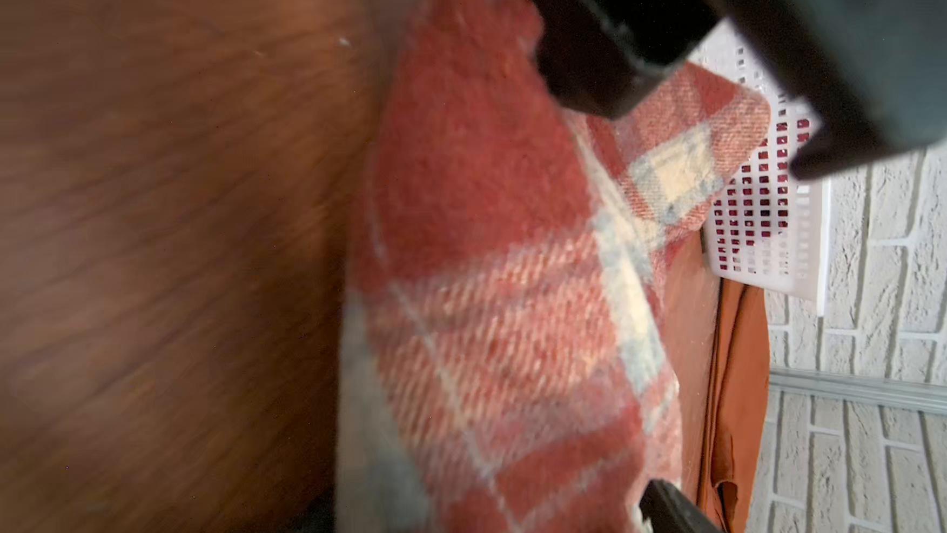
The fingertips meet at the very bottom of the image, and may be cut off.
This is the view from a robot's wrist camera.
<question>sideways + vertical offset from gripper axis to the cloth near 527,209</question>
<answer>right by 3 mm, up by 71 mm</answer>
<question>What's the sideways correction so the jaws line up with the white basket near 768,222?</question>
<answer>right by 257 mm</answer>
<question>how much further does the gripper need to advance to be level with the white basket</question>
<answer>295 mm</answer>
